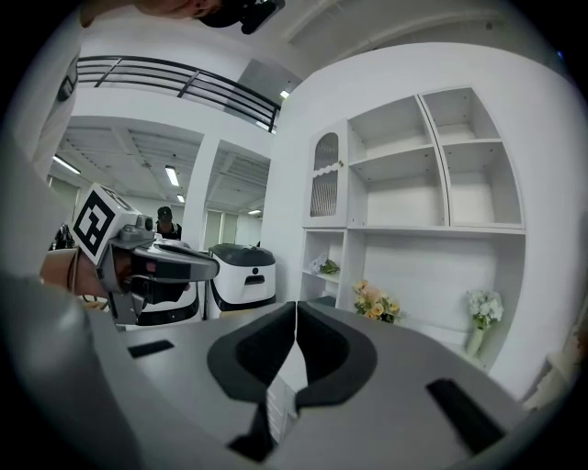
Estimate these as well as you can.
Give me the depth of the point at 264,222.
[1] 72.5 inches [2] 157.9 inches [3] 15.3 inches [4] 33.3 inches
[1] 72.5 inches

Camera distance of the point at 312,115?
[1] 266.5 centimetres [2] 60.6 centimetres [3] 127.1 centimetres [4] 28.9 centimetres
[3] 127.1 centimetres

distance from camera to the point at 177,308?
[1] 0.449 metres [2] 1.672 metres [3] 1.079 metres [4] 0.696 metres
[4] 0.696 metres

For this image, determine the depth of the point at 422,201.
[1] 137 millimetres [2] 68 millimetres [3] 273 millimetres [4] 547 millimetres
[4] 547 millimetres

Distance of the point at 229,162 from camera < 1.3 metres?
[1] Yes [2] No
[2] No

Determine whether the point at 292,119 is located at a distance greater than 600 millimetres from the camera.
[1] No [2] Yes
[2] Yes

